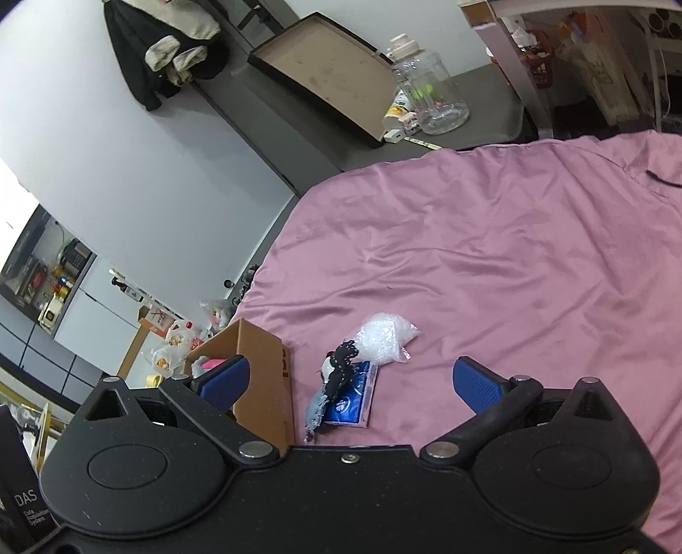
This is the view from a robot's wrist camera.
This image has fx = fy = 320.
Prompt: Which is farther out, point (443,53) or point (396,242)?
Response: Looks like point (443,53).

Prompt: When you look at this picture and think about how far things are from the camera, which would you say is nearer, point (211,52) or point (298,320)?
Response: That would be point (298,320).

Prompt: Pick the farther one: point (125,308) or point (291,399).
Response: Point (125,308) is more distant.

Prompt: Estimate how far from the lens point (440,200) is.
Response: About 43.3 cm.

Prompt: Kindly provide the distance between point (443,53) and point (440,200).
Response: Around 63.2 cm.

